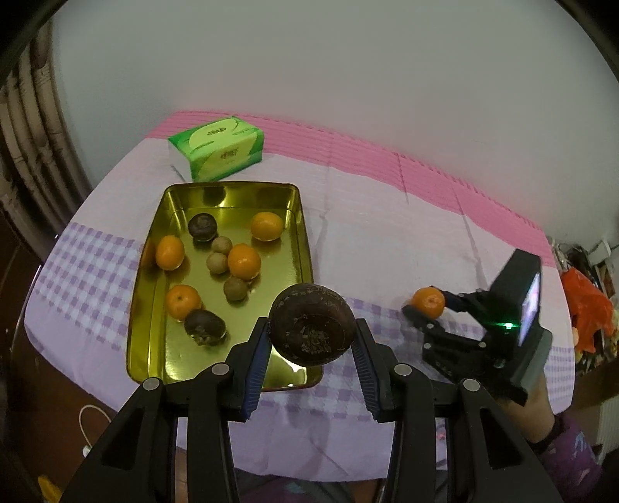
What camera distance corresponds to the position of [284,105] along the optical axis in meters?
0.450

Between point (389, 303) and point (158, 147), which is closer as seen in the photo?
point (389, 303)

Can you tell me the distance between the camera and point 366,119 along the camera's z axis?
17.64 inches

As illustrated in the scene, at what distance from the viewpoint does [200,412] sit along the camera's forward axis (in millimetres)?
55

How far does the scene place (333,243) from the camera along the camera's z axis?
0.316 meters

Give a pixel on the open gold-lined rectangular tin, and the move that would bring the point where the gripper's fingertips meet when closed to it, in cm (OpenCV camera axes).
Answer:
[155,279], offset (-17.5, -1.5, 9.8)

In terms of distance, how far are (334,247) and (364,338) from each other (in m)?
0.219

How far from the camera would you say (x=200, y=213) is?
275 millimetres

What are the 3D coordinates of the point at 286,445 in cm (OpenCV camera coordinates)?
(-2.3, 17.7, 17.9)

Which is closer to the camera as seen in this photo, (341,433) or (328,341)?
(328,341)

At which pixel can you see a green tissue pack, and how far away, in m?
[218, 148], 0.297 m

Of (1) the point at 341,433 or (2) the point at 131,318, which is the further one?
(1) the point at 341,433

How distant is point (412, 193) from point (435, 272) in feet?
0.591

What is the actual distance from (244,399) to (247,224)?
26.2 centimetres

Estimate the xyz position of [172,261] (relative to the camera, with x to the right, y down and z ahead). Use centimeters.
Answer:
(-15.3, -0.1, 23.3)

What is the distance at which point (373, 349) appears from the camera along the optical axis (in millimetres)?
92

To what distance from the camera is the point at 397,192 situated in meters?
0.412

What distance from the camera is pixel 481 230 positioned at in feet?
1.390

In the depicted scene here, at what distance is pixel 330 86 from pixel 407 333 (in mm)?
479

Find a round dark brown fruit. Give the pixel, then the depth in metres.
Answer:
[312, 330], 0.102 metres
